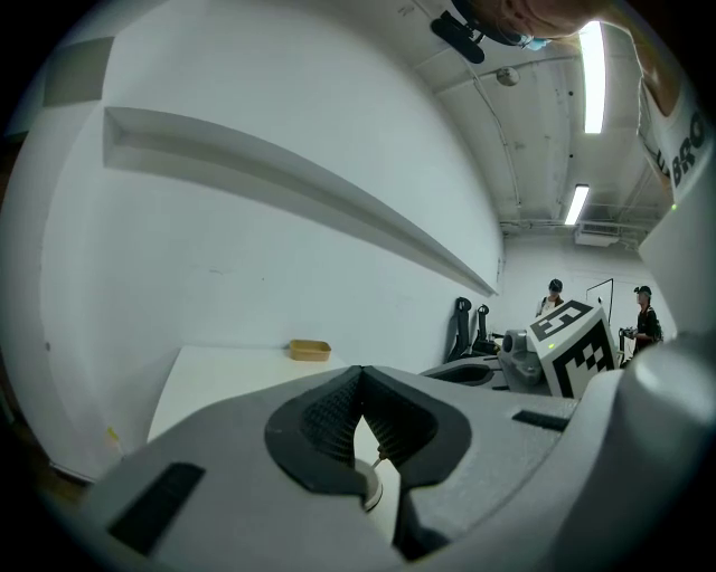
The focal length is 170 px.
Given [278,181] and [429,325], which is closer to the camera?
[278,181]

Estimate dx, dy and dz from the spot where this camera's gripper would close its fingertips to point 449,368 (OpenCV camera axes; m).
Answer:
(0.099, 0.046, 0.065)

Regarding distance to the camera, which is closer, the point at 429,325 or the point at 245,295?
the point at 245,295

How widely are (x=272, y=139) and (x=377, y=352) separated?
47.67 inches

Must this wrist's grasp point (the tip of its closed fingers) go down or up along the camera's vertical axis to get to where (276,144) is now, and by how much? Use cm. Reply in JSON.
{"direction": "up", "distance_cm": 52.3}

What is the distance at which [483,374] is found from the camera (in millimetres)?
138

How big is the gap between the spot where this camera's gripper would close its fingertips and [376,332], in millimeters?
969

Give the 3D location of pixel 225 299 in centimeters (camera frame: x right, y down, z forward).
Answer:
(-49.6, 5.7, 53.0)

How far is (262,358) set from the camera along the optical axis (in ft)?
1.822

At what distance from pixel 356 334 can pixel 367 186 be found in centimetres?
77.0

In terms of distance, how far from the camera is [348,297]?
878mm

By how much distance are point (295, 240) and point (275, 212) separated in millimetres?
142

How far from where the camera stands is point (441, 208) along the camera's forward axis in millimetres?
1142

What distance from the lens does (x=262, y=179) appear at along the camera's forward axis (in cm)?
55.9

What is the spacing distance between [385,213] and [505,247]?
14.722ft

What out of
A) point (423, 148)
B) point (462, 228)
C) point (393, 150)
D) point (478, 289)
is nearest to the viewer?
point (393, 150)

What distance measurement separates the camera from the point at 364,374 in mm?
98

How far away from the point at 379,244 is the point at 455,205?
0.962 metres

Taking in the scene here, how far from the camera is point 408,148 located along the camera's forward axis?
0.863 m

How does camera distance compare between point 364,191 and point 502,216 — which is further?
point 502,216

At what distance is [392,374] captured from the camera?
0.091m

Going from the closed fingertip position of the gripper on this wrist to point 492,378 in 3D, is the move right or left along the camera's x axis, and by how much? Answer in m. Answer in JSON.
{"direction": "right", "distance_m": 0.115}

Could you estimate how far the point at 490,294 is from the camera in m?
3.265

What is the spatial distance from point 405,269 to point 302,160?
0.907 metres

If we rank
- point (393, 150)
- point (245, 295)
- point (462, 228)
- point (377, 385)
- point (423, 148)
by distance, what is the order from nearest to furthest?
point (377, 385)
point (245, 295)
point (393, 150)
point (423, 148)
point (462, 228)

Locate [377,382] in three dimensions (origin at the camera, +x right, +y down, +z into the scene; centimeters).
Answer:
(1.0, 5.5, 8.6)

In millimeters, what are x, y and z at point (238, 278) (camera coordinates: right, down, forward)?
(-451, -22, 556)
